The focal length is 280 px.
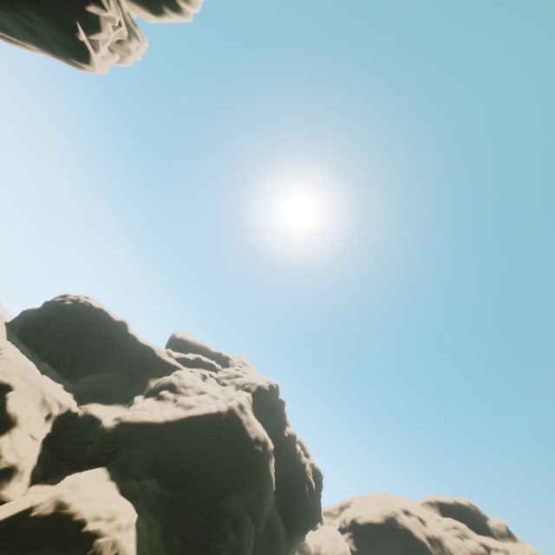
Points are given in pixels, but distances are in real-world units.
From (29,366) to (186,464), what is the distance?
68.6ft

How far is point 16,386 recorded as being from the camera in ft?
78.3

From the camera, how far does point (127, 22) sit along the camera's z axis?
2197cm

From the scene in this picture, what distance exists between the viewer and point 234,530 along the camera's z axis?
33.2 m

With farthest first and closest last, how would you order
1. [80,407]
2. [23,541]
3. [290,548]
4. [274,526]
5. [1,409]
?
[290,548] > [274,526] > [80,407] > [1,409] > [23,541]

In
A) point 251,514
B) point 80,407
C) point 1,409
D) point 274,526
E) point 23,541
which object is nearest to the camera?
point 23,541

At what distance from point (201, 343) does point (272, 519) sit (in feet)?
121

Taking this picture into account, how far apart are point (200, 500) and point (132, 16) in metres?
50.6

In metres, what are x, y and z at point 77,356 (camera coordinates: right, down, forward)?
(-31.90, 12.66, 44.28)

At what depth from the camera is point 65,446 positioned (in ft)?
94.2

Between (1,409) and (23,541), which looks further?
(1,409)

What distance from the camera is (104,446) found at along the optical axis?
2916cm

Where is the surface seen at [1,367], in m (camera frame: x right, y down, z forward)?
(-25.40, 8.25, 25.52)

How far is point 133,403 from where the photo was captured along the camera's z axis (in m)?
36.9

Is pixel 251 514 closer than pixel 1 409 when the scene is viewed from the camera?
No

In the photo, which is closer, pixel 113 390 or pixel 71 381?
pixel 113 390

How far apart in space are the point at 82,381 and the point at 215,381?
21.4 m

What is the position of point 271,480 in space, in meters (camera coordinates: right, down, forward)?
(-0.80, 28.85, 39.38)

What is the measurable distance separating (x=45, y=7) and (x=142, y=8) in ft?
32.4

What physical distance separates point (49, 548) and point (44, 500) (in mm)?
3379

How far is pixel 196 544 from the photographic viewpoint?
2991 centimetres

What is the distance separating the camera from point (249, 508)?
38344 millimetres

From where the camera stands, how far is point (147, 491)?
2834 centimetres
